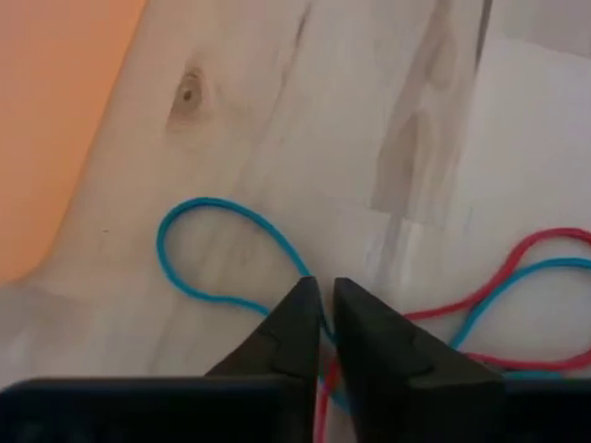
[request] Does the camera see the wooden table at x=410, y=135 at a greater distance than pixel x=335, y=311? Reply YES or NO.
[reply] YES
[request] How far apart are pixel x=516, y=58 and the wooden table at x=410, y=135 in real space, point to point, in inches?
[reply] 1.7 in
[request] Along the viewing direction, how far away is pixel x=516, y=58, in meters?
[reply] 0.124 m
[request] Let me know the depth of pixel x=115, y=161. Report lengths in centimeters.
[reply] 11.8 cm
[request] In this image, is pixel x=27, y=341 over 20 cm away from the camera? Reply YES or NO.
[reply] NO
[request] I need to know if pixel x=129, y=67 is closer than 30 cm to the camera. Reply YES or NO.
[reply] YES
